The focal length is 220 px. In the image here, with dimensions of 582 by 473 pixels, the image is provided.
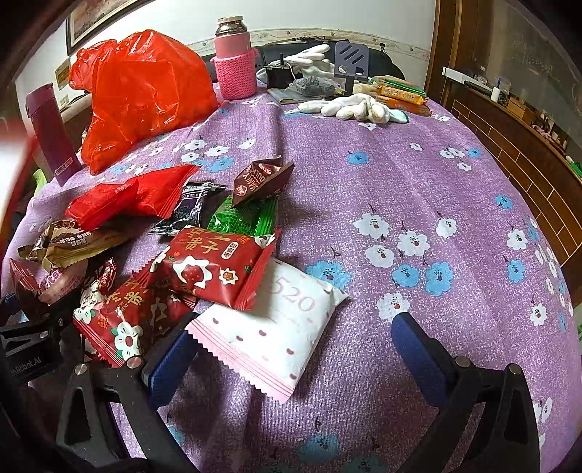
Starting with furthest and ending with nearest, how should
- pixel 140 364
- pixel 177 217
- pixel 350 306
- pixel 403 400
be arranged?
1. pixel 177 217
2. pixel 350 306
3. pixel 403 400
4. pixel 140 364

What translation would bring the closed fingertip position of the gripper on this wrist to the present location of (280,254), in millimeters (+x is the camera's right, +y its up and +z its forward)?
(-11, 34, 9)

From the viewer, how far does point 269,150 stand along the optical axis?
189mm

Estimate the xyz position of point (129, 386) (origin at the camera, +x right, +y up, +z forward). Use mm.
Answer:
(-57, -46, 49)

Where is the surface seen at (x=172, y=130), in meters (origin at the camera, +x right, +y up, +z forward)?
(-0.187, 0.181, 0.264)

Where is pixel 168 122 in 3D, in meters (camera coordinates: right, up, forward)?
(-0.190, 0.189, 0.250)

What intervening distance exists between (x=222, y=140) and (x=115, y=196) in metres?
0.15

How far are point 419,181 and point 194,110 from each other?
318 mm

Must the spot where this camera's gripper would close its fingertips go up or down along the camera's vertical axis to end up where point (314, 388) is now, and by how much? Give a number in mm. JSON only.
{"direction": "down", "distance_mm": 29}

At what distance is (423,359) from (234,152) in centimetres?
23.7

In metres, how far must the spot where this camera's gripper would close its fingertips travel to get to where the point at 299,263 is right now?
0.03

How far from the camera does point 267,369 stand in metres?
0.08

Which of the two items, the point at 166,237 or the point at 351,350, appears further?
the point at 166,237

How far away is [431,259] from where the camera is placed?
0.13 meters

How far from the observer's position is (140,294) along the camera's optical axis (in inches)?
3.74

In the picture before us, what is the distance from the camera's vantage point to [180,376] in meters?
0.08

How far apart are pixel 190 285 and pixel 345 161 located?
0.567 feet

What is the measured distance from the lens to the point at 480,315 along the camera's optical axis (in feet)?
0.33

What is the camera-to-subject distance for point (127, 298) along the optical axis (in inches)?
3.48

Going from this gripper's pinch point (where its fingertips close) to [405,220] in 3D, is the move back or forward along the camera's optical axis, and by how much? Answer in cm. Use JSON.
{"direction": "forward", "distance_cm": 2.6}

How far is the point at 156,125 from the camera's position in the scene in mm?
248

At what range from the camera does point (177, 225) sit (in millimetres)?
143

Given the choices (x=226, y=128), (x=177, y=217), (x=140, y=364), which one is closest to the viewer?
(x=140, y=364)

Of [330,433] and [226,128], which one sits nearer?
[330,433]

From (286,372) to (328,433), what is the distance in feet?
0.13

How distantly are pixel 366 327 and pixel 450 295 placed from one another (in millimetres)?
62
